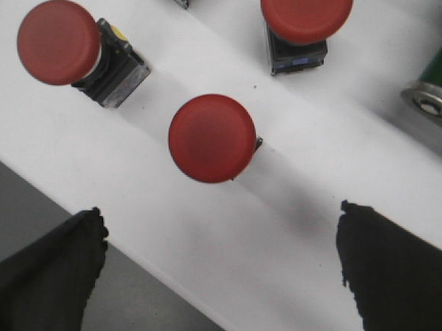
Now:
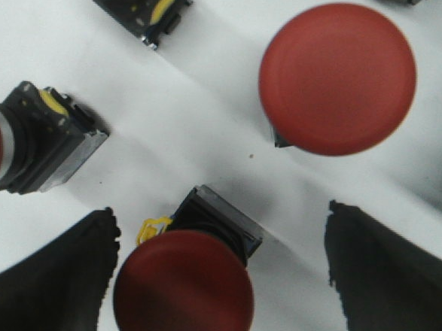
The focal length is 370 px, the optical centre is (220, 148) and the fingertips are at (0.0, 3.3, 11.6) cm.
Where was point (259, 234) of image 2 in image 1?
[260, 138]
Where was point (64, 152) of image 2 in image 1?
[126, 69]
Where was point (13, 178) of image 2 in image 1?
[95, 79]
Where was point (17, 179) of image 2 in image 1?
[96, 83]
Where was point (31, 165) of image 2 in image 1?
[105, 73]
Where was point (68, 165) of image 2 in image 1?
[122, 90]
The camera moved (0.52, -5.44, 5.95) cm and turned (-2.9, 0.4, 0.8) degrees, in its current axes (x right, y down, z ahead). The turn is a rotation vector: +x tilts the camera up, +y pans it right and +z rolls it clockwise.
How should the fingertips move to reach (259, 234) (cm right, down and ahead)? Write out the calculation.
Match in image 1: (260, 138)
Lens distortion: small
Without the rotation = (260, 138) rotated by (2.9, -0.4, -0.8) degrees = (257, 119)
Shift in y = 119 − 234 = -115 px
Pixels from centre = 119 − 148 = -29 px
Depth = (focal length × move down − pixels from centre × move ahead) / shift = (370 × (-5.44) − (-29) × 5.95) / (-115) = (-2012.8 − (-172.55)) / (-115) = -1840.25 / (-115) = 16.0 cm
Right of the camera = (x − centre x) × depth / focal length = (259 − 220) × 16.0 / 370 = 1.7 cm
Down from the camera = (y − centre y) × depth / focal length = (234 − 148) × 16.0 / 370 = 3.7 cm
From the fingertips = (right, down, depth) − fingertips = (1.7, 3.7, 16.0) − (0.0, 3.3, 11.6) = (1.7, 0.4, 4.4) cm
Between the fingers? no
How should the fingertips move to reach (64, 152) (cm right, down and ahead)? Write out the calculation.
Match in image 1: (126, 69)
Lens distortion: small
Without the rotation = (126, 69) rotated by (2.9, -0.4, -0.8) degrees = (121, 50)
Shift in y = 50 − 152 = -102 px
Pixels from centre = 50 − 148 = -98 px
Depth = (focal length × move down − pixels from centre × move ahead) / shift = (370 × (-5.44) − (-98) × 5.95) / (-102) = (-2012.8 − (-583.1)) / (-102) = -1429.7 / (-102) = 14.0 cm
Right of the camera = (x − centre x) × depth / focal length = (64 − 220) × 14.0 / 370 = -5.9 cm
Down from the camera = (y − centre y) × depth / focal length = (152 − 148) × 14.0 / 370 = 0.2 cm
From the fingertips = (right, down, depth) − fingertips = (-5.9, 0.2, 14.0) − (0.0, 3.3, 11.6) = (-5.9, -3.1, 2.4) cm
Between the fingers? no
